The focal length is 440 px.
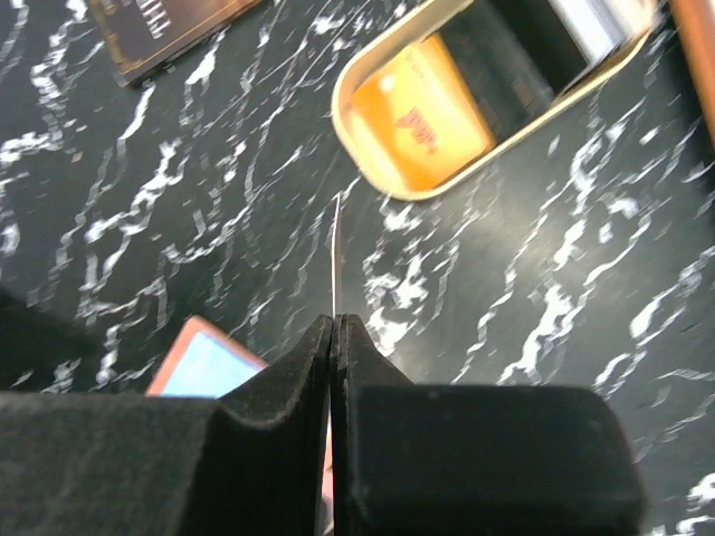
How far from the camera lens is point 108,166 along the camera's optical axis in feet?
1.19

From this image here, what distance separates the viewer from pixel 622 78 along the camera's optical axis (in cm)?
28.6

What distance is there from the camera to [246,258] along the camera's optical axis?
1.137ft

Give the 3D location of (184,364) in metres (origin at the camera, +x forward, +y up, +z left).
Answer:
(0.355, -0.075, 0.141)

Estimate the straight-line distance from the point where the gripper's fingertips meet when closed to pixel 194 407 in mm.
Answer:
117

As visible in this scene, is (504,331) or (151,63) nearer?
(504,331)

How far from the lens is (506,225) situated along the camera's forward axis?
0.31 meters

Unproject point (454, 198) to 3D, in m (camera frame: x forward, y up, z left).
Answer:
(0.313, 0.053, -0.068)

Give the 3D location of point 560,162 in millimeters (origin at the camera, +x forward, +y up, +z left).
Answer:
(298, 75, -138)

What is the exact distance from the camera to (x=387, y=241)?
1.066ft

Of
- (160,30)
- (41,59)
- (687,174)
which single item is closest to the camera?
(687,174)

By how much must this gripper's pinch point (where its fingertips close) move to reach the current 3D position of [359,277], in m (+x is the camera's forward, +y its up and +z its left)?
(0.182, 0.013, -0.009)

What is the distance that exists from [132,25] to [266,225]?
7.33 inches

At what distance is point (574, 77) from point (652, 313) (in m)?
0.17

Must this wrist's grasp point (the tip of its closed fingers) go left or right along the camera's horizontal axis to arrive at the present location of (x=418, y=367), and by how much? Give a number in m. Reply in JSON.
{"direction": "right", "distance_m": 0.053}

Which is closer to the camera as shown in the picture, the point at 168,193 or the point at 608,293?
the point at 608,293

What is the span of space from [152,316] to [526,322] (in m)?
0.30

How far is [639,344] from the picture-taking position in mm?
299

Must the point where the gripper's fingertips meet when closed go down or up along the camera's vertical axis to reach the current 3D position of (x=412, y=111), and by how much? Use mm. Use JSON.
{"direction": "up", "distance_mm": 126}

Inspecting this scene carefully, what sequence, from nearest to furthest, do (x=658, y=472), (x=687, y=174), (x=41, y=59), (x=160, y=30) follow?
(x=687, y=174) → (x=658, y=472) → (x=160, y=30) → (x=41, y=59)

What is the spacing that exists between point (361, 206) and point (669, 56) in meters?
0.22

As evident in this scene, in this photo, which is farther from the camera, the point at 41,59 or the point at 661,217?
the point at 41,59

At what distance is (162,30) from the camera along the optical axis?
333mm

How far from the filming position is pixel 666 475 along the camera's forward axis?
0.30 m

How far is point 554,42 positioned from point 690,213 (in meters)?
0.14

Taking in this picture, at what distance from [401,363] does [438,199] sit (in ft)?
0.41

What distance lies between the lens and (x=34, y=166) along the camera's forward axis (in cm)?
37.6
